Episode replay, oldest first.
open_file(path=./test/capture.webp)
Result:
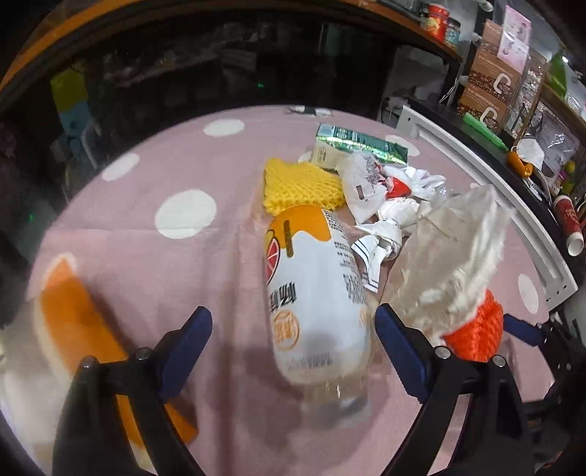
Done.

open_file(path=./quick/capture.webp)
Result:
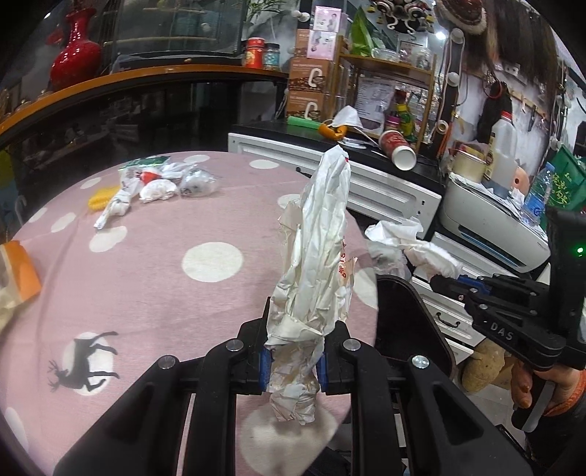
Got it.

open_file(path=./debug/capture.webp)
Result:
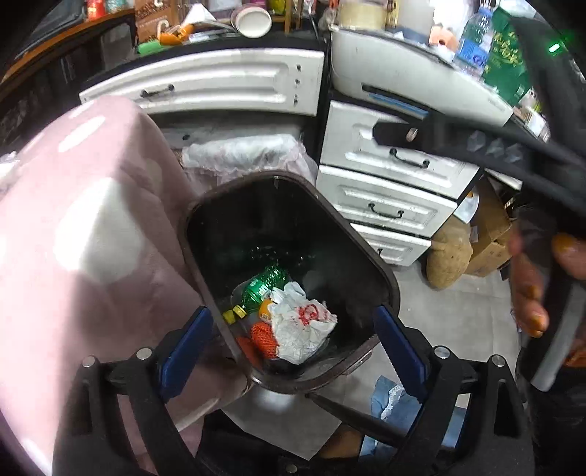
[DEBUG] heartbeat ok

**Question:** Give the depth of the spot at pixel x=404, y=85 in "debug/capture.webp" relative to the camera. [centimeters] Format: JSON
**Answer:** {"value_cm": 30.4}

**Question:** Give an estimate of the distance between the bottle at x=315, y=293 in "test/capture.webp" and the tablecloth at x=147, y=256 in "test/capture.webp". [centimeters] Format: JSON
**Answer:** {"value_cm": 16.2}

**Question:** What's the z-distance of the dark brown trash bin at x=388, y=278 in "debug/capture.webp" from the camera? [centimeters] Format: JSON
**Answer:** {"value_cm": 25.8}

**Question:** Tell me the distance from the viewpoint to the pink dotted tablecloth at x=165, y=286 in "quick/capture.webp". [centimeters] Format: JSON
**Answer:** {"value_cm": 20.6}

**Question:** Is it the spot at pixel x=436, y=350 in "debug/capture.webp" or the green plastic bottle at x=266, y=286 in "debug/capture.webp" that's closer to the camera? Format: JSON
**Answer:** {"value": "spot at pixel x=436, y=350 in \"debug/capture.webp\""}

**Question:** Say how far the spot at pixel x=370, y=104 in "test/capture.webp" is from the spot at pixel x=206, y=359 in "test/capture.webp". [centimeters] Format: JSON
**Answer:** {"value_cm": 128.0}

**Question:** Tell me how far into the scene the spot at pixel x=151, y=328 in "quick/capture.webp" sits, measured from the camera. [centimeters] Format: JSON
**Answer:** {"value_cm": 16.6}

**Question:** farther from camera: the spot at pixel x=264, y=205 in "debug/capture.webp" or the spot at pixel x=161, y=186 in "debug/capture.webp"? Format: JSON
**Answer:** {"value": "spot at pixel x=264, y=205 in \"debug/capture.webp\""}

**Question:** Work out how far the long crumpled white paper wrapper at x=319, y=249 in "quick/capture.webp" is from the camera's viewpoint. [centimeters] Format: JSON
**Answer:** {"value_cm": 8.7}

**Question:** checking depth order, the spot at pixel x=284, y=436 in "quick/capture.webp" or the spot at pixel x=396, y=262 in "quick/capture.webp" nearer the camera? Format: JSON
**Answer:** {"value": "spot at pixel x=284, y=436 in \"quick/capture.webp\""}

